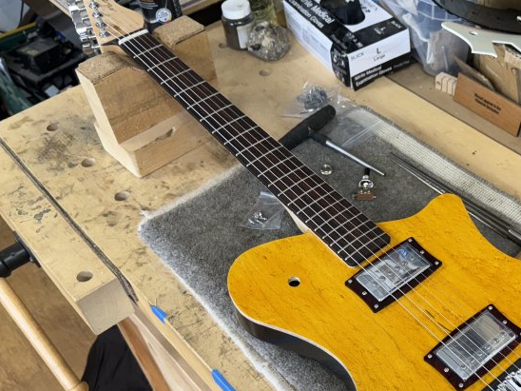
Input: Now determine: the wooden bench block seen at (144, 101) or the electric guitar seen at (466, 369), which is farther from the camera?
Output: It's the wooden bench block.
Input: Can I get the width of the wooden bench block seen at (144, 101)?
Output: Just about 8.0 in.
